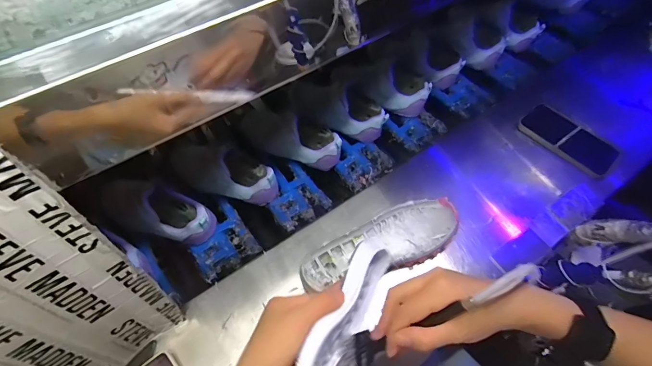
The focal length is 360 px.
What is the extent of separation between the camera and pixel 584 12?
859 millimetres

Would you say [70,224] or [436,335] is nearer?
[70,224]

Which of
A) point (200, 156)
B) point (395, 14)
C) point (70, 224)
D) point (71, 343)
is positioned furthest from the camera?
point (395, 14)

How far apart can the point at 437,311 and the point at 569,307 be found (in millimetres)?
128

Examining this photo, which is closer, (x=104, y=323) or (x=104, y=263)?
(x=104, y=263)

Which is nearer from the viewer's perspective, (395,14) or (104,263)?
(104,263)

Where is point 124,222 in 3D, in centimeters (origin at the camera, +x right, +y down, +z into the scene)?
(-33.6, 6.5, 59.5)

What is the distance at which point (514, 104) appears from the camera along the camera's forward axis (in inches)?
27.57

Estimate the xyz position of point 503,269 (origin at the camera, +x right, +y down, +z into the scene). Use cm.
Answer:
(25.8, 12.6, 51.8)

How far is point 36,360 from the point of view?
1.177 ft

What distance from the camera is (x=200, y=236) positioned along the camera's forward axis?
547 mm

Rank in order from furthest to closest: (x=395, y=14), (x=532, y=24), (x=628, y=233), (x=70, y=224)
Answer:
(x=395, y=14) > (x=532, y=24) > (x=628, y=233) > (x=70, y=224)

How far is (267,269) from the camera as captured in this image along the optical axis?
1.697 ft

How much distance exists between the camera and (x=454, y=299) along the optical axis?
12.20 inches

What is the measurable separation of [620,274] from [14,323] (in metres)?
0.561

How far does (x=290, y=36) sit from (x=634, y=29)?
770mm

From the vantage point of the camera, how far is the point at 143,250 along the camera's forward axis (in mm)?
554

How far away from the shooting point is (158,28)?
0.827 ft

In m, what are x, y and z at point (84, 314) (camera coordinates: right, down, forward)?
(-0.243, 0.132, 0.358)

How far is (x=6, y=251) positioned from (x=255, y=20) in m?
0.506

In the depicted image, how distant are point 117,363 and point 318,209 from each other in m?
0.348

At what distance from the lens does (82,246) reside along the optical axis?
307 millimetres

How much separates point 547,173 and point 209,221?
588 mm
